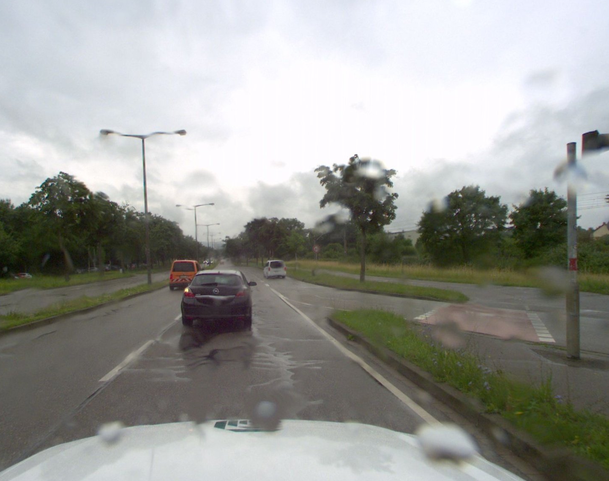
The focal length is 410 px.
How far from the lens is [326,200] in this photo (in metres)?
28.2

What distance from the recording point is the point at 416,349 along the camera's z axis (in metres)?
6.45

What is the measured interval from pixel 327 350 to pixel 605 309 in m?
11.7

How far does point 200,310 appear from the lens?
8.59 meters

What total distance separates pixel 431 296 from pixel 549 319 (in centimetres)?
666

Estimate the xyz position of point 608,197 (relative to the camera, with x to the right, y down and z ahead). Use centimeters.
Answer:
(3083, -426, 4831)

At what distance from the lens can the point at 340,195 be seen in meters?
26.3

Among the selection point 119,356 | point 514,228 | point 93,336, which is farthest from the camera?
point 514,228

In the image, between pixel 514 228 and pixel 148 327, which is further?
pixel 514 228

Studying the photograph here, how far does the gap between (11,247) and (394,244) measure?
5971cm

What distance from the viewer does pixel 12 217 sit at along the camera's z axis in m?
64.3

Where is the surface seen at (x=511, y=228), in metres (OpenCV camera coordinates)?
(24.86, -1.23, 55.50)

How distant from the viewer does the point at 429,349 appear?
6235mm

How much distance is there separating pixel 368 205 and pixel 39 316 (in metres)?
19.6

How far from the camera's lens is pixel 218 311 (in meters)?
8.64

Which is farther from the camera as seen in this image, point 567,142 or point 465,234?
point 465,234

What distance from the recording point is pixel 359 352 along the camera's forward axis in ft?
23.4

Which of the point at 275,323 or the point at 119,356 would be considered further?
the point at 275,323

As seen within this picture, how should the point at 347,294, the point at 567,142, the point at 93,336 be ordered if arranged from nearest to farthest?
the point at 567,142 < the point at 93,336 < the point at 347,294

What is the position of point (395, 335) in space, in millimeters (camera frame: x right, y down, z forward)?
(1545, 1674, 7505)

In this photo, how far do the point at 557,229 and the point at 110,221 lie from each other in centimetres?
5508

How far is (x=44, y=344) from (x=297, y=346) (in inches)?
199

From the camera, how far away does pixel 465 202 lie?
58.0 metres
